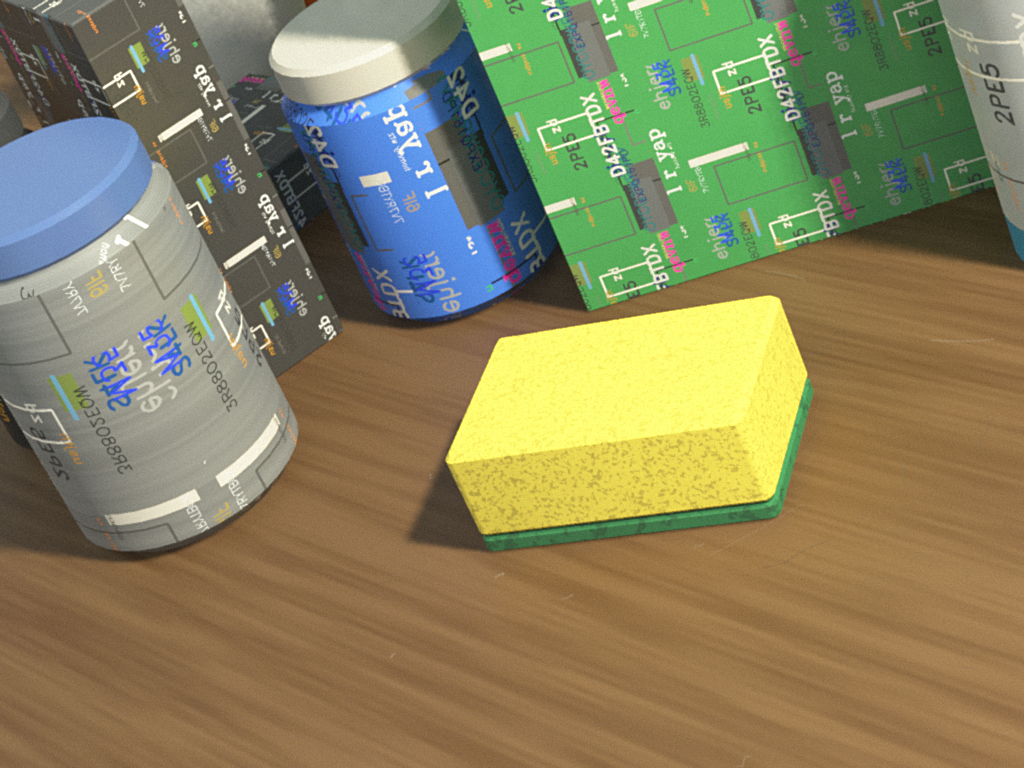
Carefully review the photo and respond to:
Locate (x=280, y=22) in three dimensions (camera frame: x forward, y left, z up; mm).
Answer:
(1072, 101, 158)

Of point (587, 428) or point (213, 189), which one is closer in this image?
point (587, 428)

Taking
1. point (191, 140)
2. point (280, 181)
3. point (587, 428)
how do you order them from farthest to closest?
point (280, 181)
point (191, 140)
point (587, 428)

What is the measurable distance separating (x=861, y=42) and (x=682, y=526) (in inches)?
6.98

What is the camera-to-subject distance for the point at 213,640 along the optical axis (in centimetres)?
77.8

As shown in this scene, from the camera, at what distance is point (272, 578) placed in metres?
0.795

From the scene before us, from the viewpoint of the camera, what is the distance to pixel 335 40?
0.847m

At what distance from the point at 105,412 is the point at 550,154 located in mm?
170

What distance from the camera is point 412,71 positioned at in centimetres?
83.4

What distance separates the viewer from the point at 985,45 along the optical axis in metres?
0.727

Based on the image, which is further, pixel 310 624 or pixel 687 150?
pixel 687 150

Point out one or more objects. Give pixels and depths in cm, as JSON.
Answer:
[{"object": "jar", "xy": [128, 344], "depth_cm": 78.4}]

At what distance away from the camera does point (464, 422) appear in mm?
754

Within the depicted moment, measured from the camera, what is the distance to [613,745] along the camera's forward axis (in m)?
0.668

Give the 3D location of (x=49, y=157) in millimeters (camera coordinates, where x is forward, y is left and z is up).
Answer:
(802, 151, 74)

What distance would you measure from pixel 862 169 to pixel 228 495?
23.9 cm

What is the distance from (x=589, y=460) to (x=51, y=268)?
18.3 cm

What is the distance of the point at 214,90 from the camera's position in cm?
85.3
